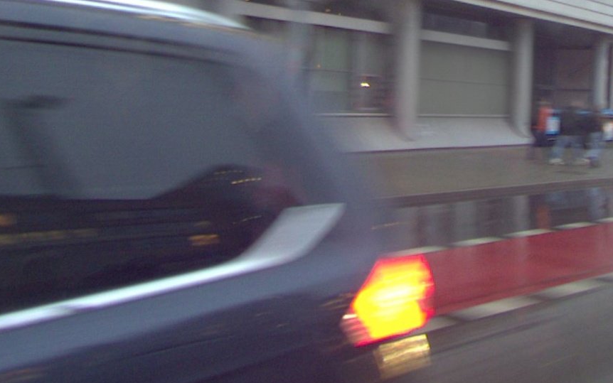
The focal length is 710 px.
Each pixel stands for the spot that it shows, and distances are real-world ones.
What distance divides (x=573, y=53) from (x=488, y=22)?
12552mm

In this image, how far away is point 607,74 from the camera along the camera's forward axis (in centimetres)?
2667

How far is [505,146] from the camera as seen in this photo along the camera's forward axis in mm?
22048

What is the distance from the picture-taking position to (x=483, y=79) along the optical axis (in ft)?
73.9

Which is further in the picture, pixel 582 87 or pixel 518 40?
pixel 582 87

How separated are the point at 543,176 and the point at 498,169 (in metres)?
1.21

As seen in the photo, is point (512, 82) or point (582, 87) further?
point (582, 87)

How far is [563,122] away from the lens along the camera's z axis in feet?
57.9

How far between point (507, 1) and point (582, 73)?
45.6 feet

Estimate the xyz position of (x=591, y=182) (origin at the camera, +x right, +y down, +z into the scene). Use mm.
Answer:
(6204, -147, 14486)

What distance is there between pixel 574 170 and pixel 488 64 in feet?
24.6

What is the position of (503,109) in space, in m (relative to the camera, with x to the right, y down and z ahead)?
(7.02, -2.71, 23.50)

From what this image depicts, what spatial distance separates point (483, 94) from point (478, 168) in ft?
25.8

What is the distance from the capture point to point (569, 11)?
23.3 metres

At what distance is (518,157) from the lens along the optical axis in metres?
18.7

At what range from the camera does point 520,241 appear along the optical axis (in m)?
23.2

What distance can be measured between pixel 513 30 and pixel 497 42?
137 cm

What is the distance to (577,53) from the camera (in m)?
32.7

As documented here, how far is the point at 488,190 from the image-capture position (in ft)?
42.4

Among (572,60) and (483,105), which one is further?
(572,60)

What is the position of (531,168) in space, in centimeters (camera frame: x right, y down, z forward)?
(535, -48, 1580)
